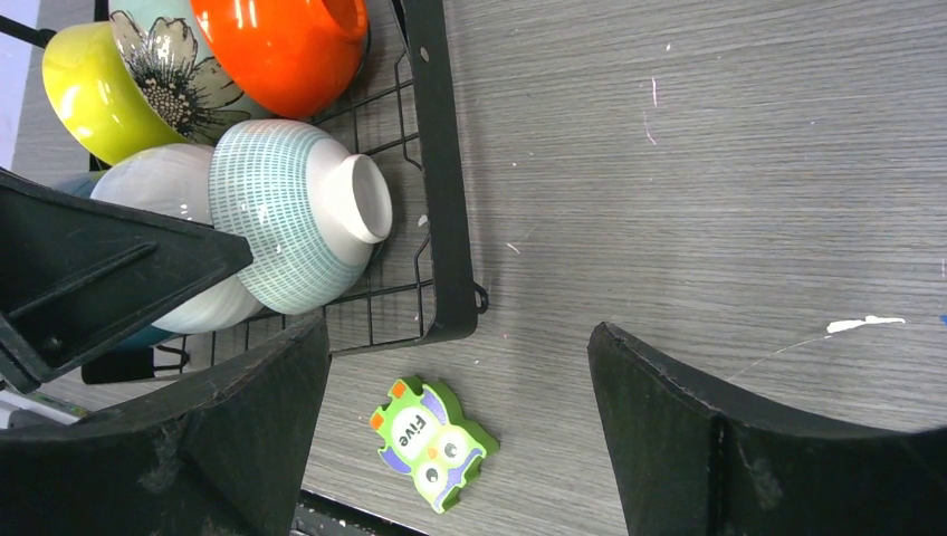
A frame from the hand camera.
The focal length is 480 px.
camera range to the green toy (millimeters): 271
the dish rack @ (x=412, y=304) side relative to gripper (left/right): left
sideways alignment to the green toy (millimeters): 13 left
